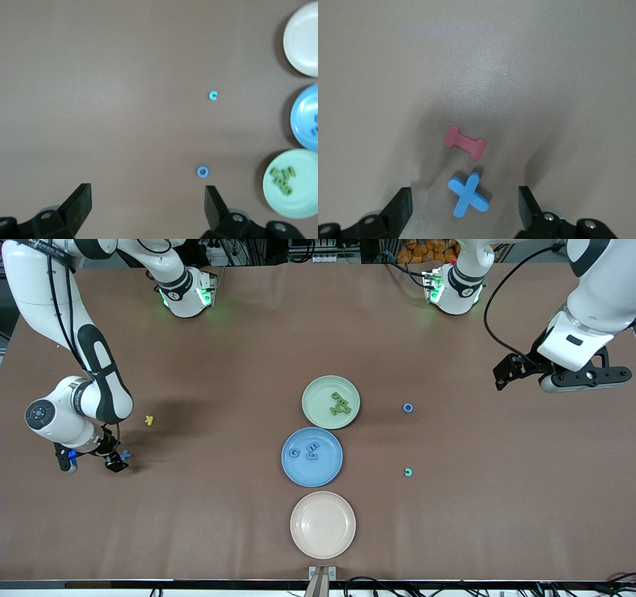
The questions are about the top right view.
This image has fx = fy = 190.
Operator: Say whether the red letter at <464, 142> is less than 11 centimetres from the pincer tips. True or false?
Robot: true
